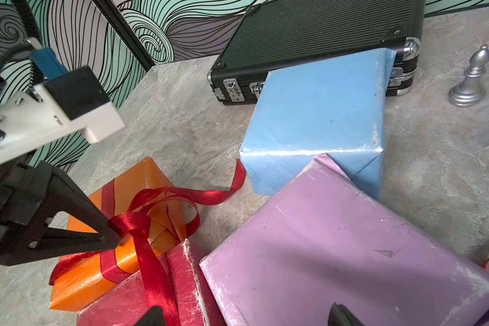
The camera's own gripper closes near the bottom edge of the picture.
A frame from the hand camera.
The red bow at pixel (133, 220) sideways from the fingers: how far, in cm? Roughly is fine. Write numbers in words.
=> Eleven centimetres to the left
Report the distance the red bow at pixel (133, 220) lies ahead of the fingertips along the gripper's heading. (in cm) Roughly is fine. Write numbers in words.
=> Twelve centimetres
